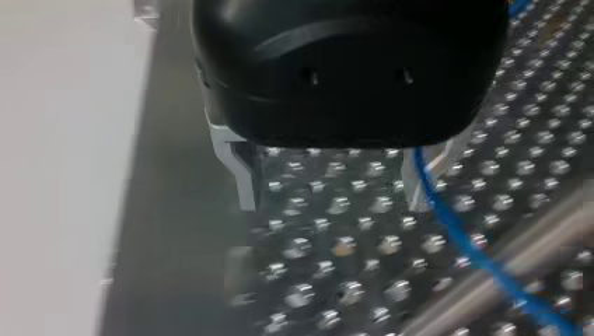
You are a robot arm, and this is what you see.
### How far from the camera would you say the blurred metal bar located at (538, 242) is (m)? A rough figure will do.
Depth: 0.20 metres.

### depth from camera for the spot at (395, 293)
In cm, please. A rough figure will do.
17 centimetres, roughly.

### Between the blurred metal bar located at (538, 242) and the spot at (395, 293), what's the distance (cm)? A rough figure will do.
It comes to 8 centimetres.

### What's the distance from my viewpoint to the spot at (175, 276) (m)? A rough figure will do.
0.17 metres.

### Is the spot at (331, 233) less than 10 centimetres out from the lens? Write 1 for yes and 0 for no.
0

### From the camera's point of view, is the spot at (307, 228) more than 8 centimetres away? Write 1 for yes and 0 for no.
1

